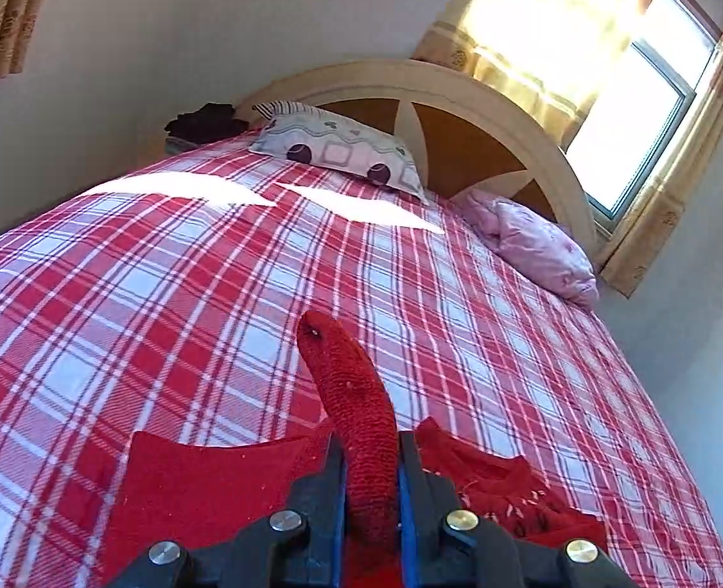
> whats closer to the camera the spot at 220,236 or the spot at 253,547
spot at 253,547
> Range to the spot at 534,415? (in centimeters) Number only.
57.6
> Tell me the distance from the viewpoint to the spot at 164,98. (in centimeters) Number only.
156.0
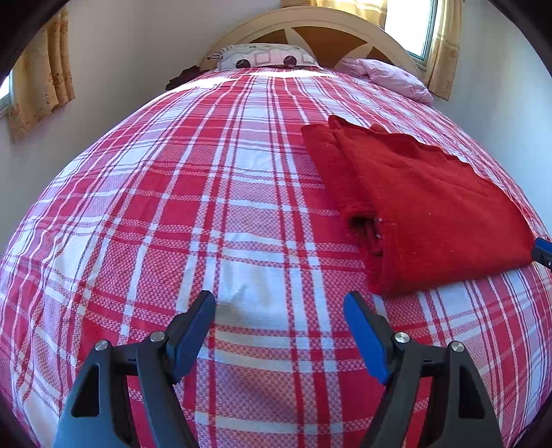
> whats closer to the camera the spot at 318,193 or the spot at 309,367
spot at 309,367
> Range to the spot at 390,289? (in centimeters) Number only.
12.6
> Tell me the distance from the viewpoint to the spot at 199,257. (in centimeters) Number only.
13.8
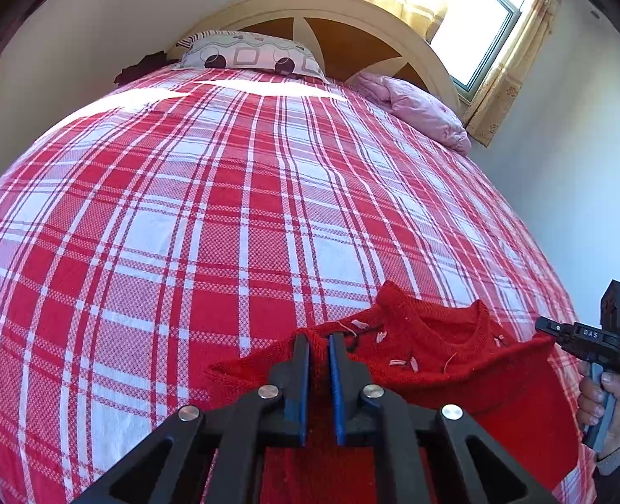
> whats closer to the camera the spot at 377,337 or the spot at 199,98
spot at 377,337
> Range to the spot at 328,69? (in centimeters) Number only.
117.0
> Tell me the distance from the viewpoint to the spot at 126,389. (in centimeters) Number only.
10.9
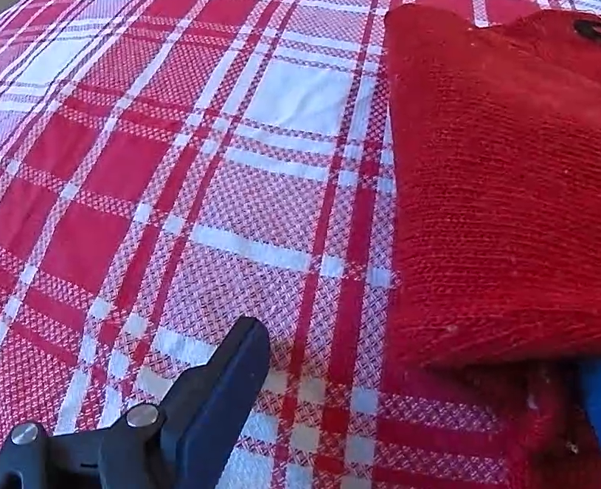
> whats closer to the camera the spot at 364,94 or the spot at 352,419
spot at 352,419
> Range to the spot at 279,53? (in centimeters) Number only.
20.9
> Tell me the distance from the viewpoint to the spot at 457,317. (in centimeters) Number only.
9.8
